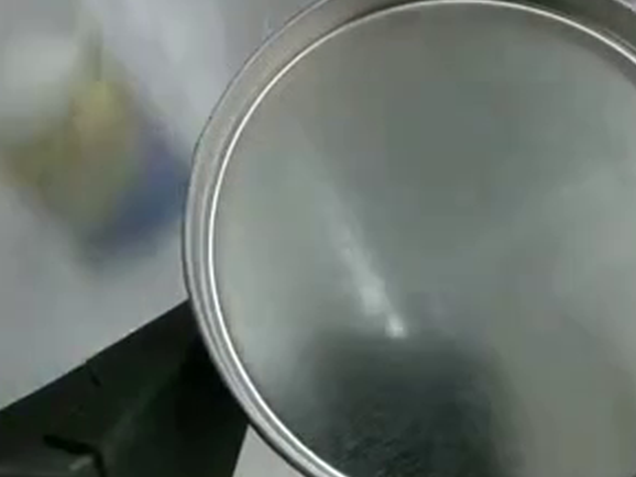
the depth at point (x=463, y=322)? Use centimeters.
Approximately 8.6 centimeters.
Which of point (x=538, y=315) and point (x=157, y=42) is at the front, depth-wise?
Point (x=538, y=315).
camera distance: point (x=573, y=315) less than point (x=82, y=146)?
Yes.
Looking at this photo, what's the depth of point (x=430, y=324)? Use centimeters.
Approximately 8.7 centimeters.
